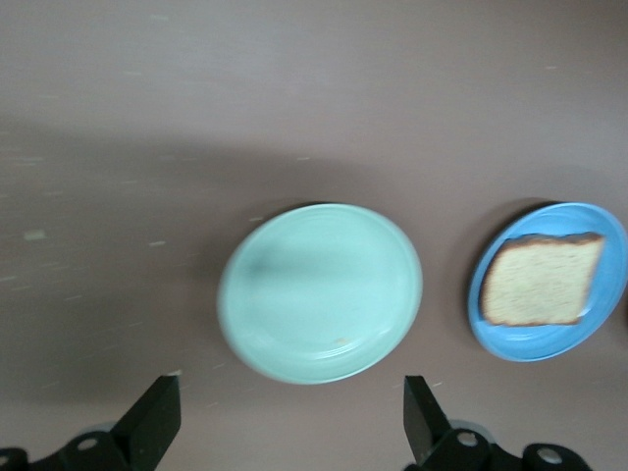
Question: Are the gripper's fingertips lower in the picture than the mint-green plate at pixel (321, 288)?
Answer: Yes.

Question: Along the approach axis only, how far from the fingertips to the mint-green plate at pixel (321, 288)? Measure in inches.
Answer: Estimated 9 inches.

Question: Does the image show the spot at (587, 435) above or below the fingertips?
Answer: The spot at (587, 435) appears below the fingertips in the image.

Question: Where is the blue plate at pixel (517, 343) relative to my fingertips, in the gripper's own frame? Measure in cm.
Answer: The gripper should go 26 centimetres right, 9 centimetres down and 29 centimetres forward.

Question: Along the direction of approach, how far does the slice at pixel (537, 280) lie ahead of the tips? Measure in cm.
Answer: Approximately 27 centimetres.

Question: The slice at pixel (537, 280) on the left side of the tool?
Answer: no

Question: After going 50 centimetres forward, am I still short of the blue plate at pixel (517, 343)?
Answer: no

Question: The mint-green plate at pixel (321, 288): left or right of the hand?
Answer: Pretty sure it's right.

